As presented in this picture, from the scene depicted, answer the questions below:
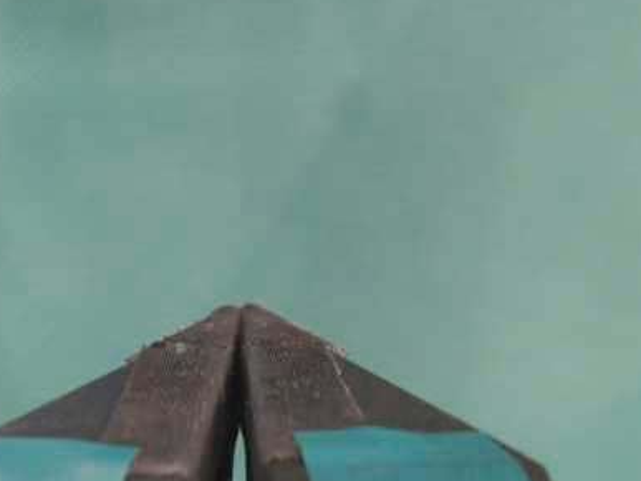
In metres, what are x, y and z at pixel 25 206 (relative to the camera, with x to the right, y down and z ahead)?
(-0.062, -0.007, 0.219)

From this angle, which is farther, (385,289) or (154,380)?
(385,289)

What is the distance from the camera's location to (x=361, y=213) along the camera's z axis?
0.236m

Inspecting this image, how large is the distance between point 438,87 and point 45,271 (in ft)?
0.307

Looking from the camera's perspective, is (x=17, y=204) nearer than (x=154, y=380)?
No

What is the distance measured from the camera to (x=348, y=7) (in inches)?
8.77

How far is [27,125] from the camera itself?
8.42 inches

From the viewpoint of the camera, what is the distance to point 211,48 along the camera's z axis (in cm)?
21.7

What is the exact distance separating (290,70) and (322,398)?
5.03 inches

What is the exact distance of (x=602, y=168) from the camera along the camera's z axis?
245 mm

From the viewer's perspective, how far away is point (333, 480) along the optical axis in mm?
81

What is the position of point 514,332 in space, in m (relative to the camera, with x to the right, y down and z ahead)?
(0.045, 0.022, 0.252)

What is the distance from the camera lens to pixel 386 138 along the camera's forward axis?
23.2 centimetres

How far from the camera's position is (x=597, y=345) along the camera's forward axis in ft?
0.846

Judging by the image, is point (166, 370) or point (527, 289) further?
point (527, 289)

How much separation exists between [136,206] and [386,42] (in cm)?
6.3

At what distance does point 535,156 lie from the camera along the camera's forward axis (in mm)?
241

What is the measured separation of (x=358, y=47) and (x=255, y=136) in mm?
28

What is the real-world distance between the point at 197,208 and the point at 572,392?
0.103 meters

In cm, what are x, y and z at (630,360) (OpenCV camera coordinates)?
(7.4, 2.9, 26.1)
